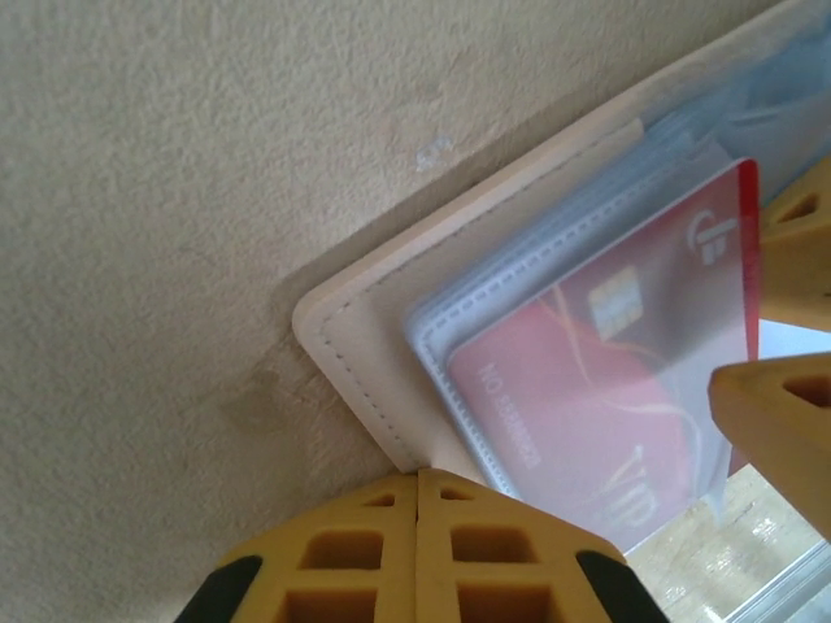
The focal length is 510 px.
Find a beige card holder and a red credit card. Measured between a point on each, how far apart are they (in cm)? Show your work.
Beige card holder: pixel (351, 318), depth ≈ 7.0 cm
Red credit card: pixel (584, 386), depth ≈ 8.3 cm
Gap across the image ≈ 3.9 cm
Depth gap = 8.3 − 7.0 = 1.3 cm
Total distance = √(gap across the image² + depth gap²) = √(3.9² + 1.3²) = 4.1 cm
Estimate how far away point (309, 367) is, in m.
0.073
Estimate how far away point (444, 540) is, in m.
0.067
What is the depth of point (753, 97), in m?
0.084
